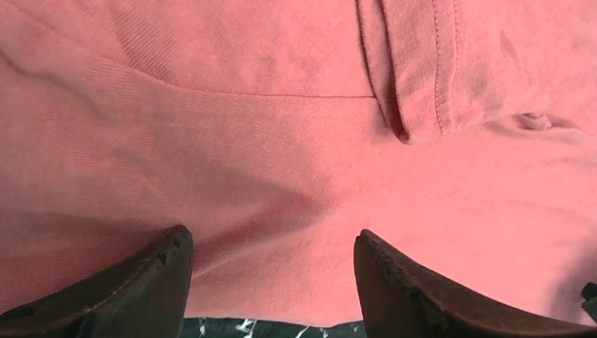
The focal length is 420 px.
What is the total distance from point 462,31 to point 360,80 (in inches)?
1.55

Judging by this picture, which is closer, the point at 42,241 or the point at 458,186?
the point at 42,241

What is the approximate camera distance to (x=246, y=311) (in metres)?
0.179

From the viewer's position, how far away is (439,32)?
0.490ft

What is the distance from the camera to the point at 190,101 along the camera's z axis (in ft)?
0.406

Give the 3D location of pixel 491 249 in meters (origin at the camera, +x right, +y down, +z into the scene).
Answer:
(0.121, 0.050, 0.266)

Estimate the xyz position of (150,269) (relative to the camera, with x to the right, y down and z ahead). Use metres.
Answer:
(-0.037, 0.025, 0.101)

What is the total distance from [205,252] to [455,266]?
0.168 m

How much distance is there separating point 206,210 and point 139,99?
4.6 centimetres

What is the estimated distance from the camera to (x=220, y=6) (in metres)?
0.118

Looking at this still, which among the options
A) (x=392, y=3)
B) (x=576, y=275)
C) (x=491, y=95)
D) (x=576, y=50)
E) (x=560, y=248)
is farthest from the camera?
(x=576, y=275)

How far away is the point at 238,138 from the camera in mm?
136

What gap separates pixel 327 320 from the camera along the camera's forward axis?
211 mm

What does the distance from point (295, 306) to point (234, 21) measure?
0.130 m

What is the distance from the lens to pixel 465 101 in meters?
0.169

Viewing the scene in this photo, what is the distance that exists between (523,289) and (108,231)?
0.314 metres

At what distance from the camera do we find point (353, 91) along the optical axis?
0.153m

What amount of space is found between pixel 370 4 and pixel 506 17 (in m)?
0.073

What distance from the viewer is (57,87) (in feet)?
0.347

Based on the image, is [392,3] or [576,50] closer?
[392,3]

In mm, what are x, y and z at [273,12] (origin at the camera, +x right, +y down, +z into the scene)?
(-8, -46, 126)

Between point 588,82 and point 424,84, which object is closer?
point 424,84

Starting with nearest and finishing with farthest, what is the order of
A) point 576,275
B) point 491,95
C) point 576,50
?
point 491,95 → point 576,50 → point 576,275
